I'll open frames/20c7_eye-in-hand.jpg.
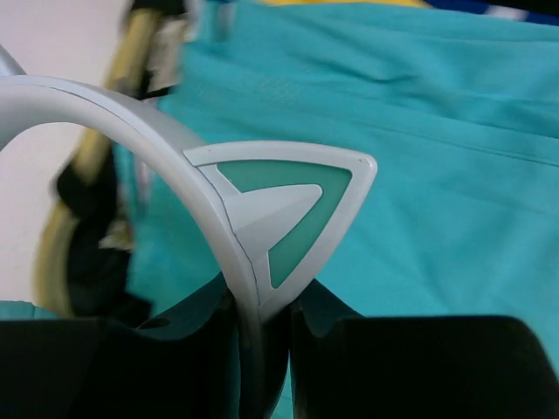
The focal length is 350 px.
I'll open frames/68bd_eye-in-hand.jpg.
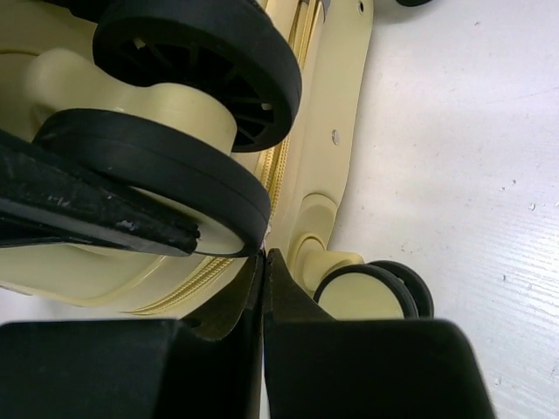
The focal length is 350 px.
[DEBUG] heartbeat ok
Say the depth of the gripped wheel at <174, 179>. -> 6 centimetres.
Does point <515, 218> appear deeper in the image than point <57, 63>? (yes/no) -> Yes.
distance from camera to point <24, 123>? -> 8 centimetres.
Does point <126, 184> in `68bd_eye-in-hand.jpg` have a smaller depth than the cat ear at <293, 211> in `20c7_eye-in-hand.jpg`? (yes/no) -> Yes.
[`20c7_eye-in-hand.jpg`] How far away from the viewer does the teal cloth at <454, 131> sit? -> 18 centimetres.
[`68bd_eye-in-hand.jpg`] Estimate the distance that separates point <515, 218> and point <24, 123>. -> 22 centimetres.
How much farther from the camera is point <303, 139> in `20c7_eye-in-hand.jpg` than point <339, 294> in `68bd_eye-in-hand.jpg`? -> 3 centimetres.
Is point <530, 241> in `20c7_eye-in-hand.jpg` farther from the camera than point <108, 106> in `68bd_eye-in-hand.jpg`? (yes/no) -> Yes.
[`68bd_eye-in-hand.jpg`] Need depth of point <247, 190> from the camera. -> 7 centimetres.
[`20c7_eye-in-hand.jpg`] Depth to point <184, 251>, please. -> 23 centimetres.
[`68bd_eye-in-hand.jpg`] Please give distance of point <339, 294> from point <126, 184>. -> 13 centimetres.
